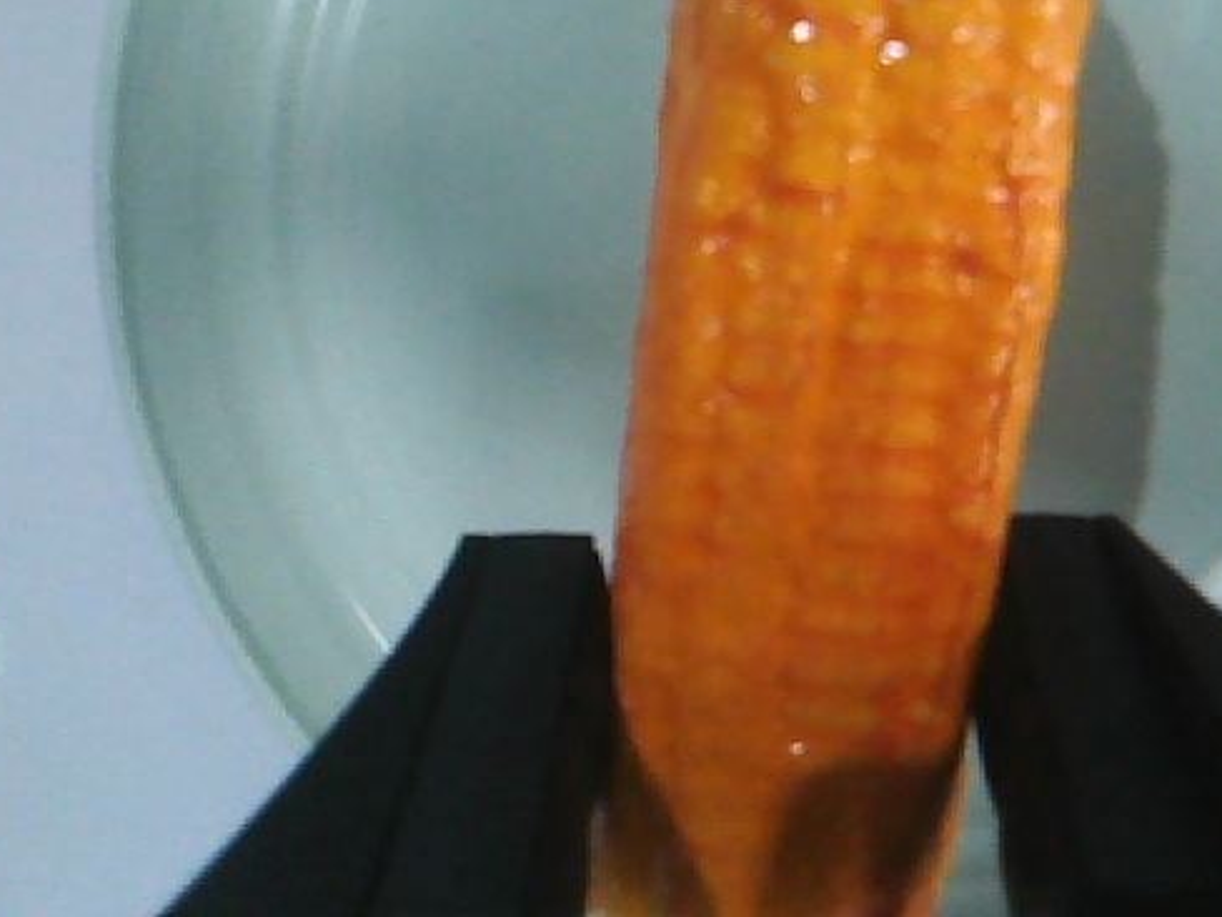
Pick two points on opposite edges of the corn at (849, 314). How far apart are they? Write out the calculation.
Real size ≈ 3.3 cm
Edge pixels: (647, 290), (1042, 338)
Size in the image = sqrt((1042 - 647)^2 + (338 - 290)^2) = 398 px
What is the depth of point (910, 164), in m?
0.095
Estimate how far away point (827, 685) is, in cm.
10.3
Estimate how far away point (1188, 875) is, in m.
0.079
